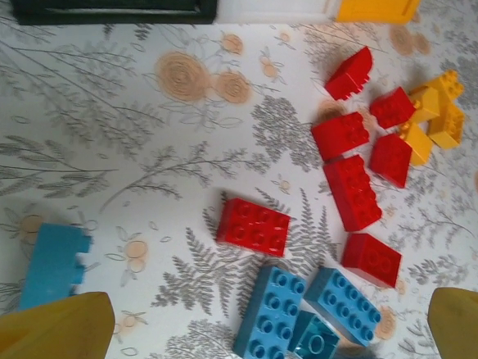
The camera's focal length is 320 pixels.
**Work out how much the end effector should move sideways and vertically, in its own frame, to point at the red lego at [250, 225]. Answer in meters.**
Go 0.013 m left and 0.050 m down.

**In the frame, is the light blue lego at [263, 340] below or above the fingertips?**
The light blue lego at [263, 340] appears below the fingertips in the frame.

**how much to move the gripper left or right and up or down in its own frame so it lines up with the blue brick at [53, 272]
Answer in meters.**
It's 0.105 m left and 0.033 m down.

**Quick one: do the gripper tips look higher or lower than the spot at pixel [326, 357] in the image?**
The gripper tips are higher in the image.

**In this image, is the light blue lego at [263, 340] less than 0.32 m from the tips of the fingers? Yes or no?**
yes

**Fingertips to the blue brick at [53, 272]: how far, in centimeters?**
Around 12.2 cm to the blue brick at [53, 272].

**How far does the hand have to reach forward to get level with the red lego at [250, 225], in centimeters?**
I'd say 12.0 cm.

